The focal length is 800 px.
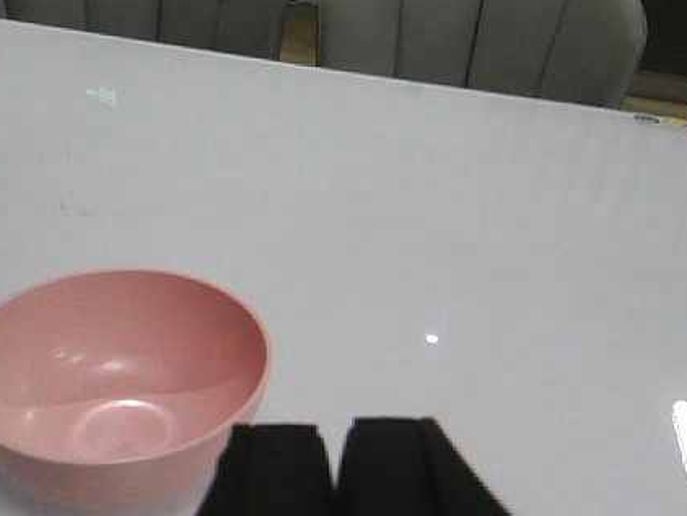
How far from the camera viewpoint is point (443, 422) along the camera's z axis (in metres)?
0.418

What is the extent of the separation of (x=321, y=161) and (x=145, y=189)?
0.154 metres

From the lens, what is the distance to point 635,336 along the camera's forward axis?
0.505 metres

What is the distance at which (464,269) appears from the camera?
21.75 inches

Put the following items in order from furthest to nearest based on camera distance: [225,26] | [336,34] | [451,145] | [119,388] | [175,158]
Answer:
[225,26] > [336,34] > [451,145] > [175,158] > [119,388]

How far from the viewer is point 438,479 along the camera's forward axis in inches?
3.92

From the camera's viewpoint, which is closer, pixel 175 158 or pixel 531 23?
pixel 175 158

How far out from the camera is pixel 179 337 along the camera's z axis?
0.403m

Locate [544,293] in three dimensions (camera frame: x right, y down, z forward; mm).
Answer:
(133, 24, 536)

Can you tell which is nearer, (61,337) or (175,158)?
(61,337)

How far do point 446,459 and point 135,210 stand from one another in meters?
0.503

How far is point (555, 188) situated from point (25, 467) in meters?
0.501

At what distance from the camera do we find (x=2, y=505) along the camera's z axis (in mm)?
344

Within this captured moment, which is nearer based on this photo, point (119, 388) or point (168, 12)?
point (119, 388)

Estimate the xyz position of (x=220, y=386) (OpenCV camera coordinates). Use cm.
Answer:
(-6.1, 6.4, 39.4)

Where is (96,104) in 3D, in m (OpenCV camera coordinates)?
(-0.228, -0.141, 0.735)

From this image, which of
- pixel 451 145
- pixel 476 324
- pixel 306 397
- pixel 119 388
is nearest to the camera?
pixel 119 388

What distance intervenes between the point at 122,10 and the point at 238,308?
105.3 cm

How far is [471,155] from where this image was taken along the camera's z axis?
2.359 feet

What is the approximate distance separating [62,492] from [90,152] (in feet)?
1.307

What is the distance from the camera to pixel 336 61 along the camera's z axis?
1.176m

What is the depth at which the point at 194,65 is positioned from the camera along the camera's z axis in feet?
2.789

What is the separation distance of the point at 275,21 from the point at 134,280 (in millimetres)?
866
